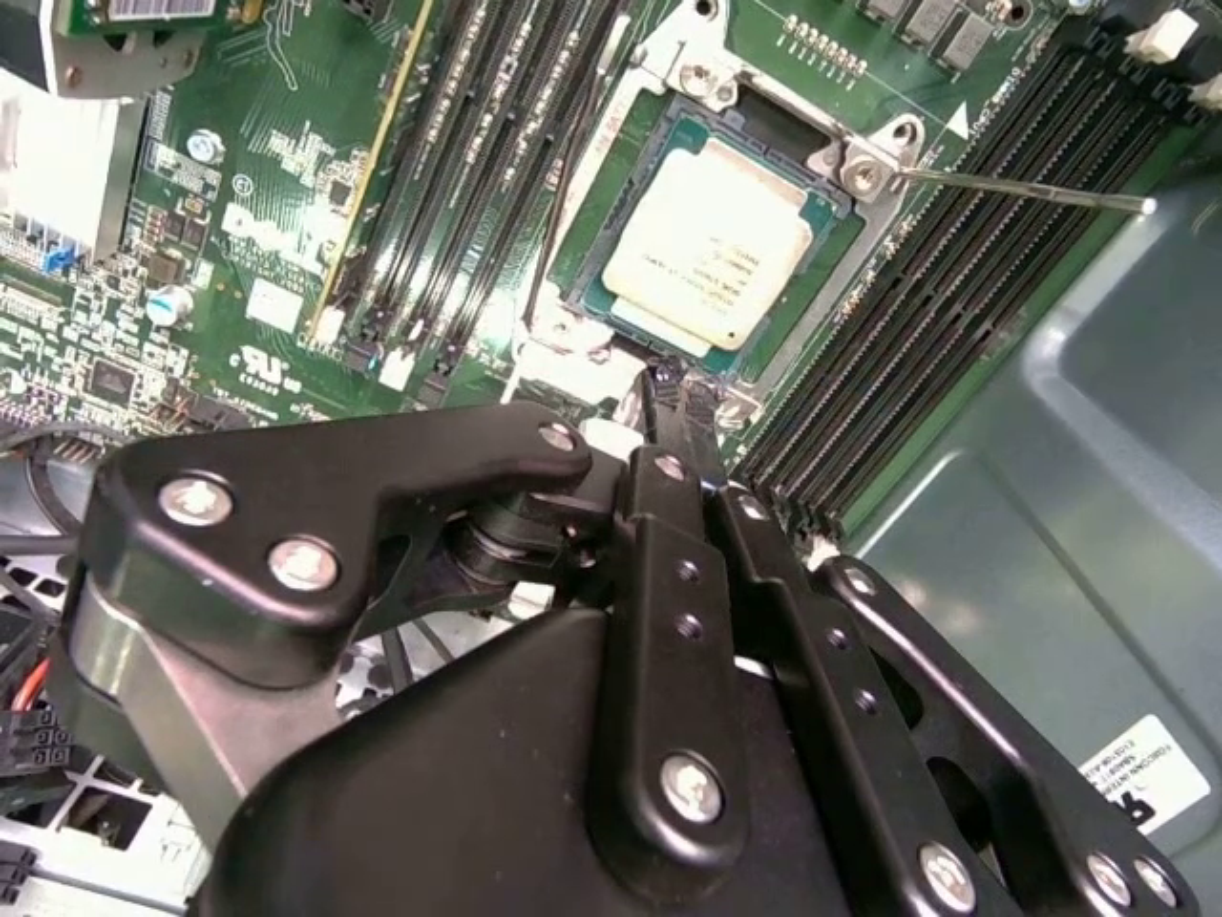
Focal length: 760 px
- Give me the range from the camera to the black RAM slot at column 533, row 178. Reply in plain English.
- The depth at the black RAM slot at column 533, row 178 is 186 millimetres.
